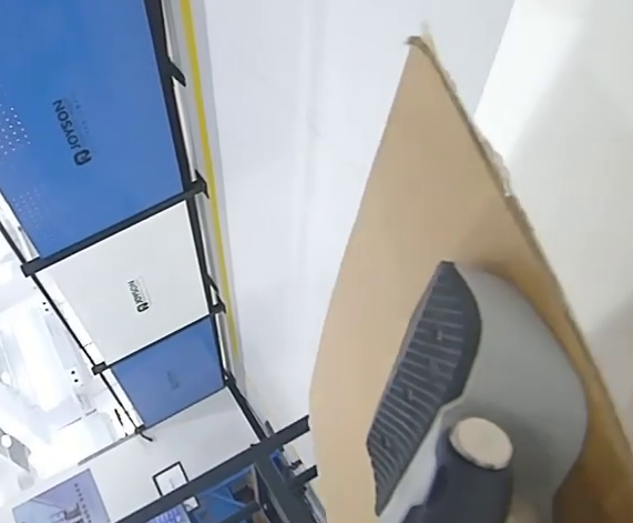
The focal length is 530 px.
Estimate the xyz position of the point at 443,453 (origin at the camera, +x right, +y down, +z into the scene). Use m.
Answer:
(0.017, 0.027, 0.079)

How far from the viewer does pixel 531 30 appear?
225 millimetres

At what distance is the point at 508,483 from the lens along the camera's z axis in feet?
0.255

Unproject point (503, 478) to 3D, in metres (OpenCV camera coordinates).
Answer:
(0.024, 0.029, 0.078)

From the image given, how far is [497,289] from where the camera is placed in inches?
3.85

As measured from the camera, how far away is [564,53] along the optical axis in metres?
0.218

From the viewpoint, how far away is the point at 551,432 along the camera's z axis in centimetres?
8.6

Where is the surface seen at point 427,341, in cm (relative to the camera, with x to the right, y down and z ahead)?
(1.9, 1.5, 10.0)

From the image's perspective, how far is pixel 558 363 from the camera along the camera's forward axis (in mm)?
89

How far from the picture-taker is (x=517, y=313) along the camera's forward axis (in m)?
0.093

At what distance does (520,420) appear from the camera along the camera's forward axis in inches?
3.36

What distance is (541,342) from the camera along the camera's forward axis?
0.297 ft
